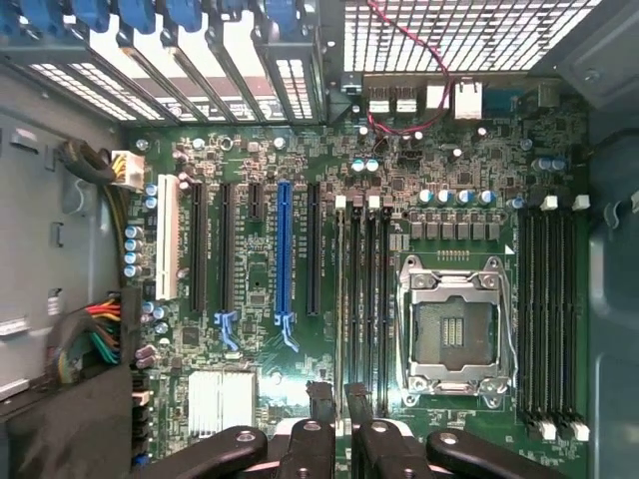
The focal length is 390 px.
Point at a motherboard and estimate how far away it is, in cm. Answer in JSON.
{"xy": [411, 266], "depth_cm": 27.4}
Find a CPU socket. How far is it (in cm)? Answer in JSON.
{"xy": [455, 348], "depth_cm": 26.9}
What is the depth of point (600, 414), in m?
0.26
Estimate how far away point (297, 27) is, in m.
0.17
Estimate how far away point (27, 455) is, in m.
0.17
